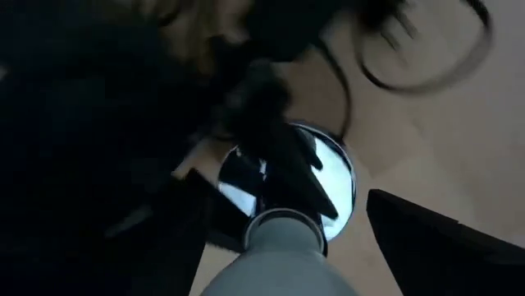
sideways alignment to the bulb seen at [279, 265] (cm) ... left: 0.6
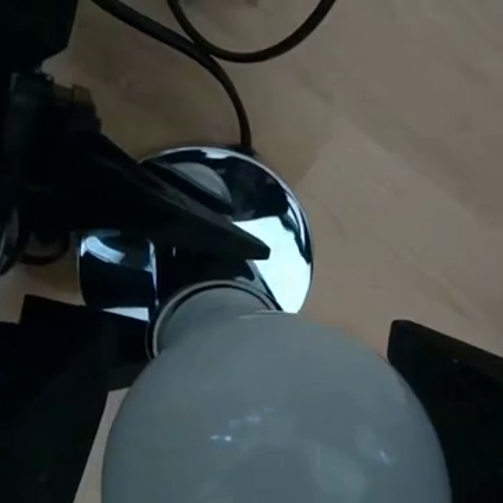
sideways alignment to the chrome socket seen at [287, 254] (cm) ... right: 2.2
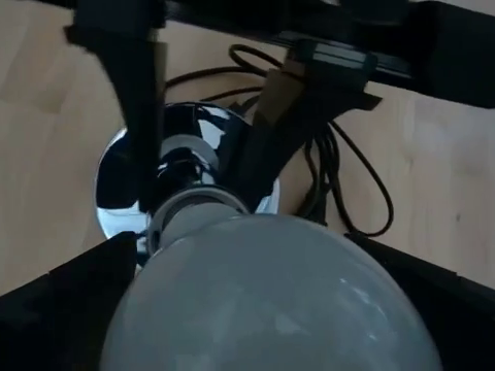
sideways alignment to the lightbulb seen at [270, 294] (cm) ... right: 0.1
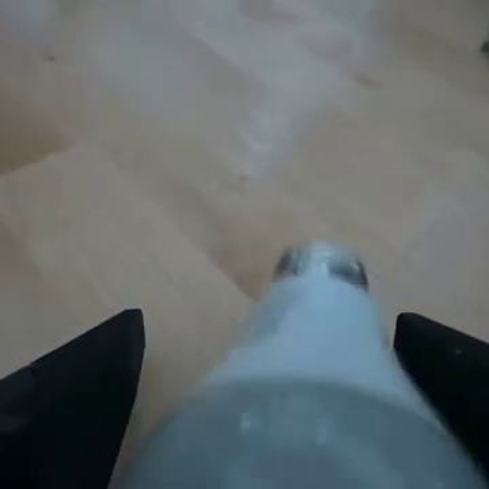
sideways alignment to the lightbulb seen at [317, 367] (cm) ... right: 0.4
